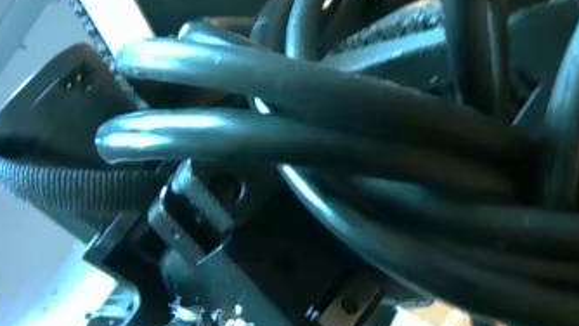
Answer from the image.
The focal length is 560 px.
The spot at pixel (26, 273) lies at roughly 366 centimeters from the camera.
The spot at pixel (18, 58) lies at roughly 362 centimeters from the camera.
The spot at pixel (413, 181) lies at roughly 7 centimeters from the camera.
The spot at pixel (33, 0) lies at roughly 355 centimeters from the camera.
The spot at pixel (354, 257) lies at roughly 15 centimeters from the camera.
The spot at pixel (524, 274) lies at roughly 7 centimeters from the camera.
